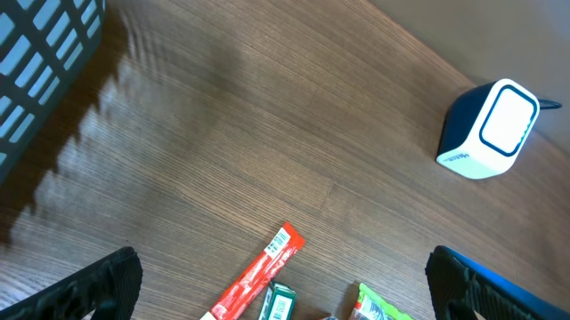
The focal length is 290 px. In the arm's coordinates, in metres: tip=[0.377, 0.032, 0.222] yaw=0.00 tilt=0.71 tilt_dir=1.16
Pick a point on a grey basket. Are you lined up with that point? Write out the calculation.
Grey basket: at (50, 28)
Going straight down, the gripper lands at: (213, 228)
Offset right in the image ≈ -0.129 m
Offset up in the image ≈ 0.142 m
Image right, in the arm's axes = (cos(yaw), sin(yaw)) = (cos(0.00), sin(0.00)) = (1.000, 0.000)
Image up, in the arm's axes = (-sin(yaw), cos(yaw)) = (0.000, 1.000)
Move = offset right · image right + offset up · image up = -0.129 · (1.000, 0.000) + 0.142 · (0.000, 1.000) = (-0.129, 0.142) m
New position = tip + move = (0.377, 0.032) + (-0.129, 0.142) = (0.248, 0.174) m
Distance to move = √((-0.129)² + 0.142²) = 0.192 m
Lined up (within 0.02 m)? 0.192 ≥ 0.02, so no
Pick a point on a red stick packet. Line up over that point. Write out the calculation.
Red stick packet: at (238, 296)
Going straight down, the gripper lands at: (213, 228)
Offset right in the image ≈ 0.028 m
Offset up in the image ≈ -0.070 m
Image right, in the arm's axes = (cos(yaw), sin(yaw)) = (cos(0.00), sin(0.00)) = (1.000, 0.000)
Image up, in the arm's axes = (-sin(yaw), cos(yaw)) = (0.000, 1.000)
Move = offset right · image right + offset up · image up = 0.028 · (1.000, 0.000) + (-0.070) · (0.000, 1.000) = (0.028, -0.070) m
New position = tip + move = (0.377, 0.032) + (0.028, -0.070) = (0.405, -0.038) m
Distance to move = √(0.028² + (-0.070)²) = 0.075 m
Lined up before the move (within 0.02 m)? 0.075 ≥ 0.02, so no
